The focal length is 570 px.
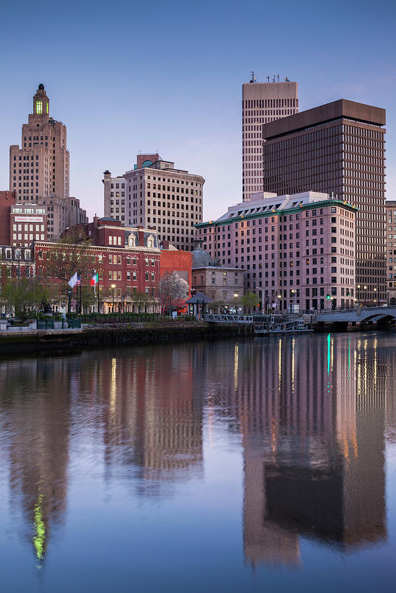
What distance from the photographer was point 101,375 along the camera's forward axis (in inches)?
1615

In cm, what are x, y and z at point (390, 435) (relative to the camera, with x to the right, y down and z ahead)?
(688, 497, 2055)

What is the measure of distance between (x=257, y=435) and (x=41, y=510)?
30.8 feet

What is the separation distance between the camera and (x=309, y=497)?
1370cm

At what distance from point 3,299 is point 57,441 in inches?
2492

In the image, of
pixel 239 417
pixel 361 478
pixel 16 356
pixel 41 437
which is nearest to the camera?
pixel 361 478

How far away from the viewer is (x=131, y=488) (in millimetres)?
14367

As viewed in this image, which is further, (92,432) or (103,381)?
(103,381)

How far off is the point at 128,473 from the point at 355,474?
618 centimetres

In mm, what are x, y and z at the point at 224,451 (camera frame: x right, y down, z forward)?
(845, 4911, 18156)

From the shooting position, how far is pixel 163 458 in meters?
17.1

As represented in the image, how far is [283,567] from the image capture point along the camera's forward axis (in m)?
10.4

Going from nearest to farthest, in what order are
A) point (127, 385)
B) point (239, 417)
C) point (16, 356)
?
1. point (239, 417)
2. point (127, 385)
3. point (16, 356)

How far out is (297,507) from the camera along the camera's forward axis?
13.1 meters

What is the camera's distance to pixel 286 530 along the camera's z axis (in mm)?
11828

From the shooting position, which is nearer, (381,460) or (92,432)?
(381,460)

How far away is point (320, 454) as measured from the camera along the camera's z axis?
58.2ft

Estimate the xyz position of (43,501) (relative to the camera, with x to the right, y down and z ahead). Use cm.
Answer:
(-365, 483, 1355)

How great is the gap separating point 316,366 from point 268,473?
3336cm

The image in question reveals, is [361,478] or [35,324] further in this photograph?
[35,324]

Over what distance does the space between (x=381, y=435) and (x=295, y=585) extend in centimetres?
1180

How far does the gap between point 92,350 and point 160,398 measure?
133 feet

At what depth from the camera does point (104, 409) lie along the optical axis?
26.0 metres
